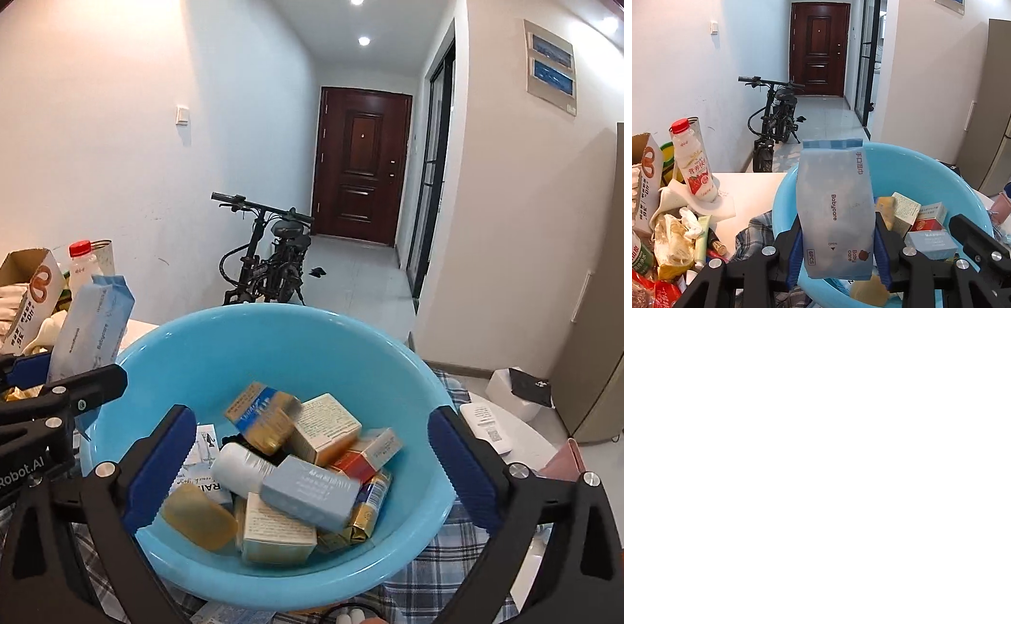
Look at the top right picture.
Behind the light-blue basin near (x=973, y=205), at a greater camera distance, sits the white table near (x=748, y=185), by 9 inches.
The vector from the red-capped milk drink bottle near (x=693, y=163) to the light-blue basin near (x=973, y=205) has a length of 20 inches.
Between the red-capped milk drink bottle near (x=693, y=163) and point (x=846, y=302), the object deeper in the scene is the red-capped milk drink bottle near (x=693, y=163).
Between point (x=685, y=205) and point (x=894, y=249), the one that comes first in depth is point (x=894, y=249).
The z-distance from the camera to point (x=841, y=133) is 96 inches.
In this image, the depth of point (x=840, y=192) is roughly 4 inches.
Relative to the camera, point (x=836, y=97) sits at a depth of 156 inches.
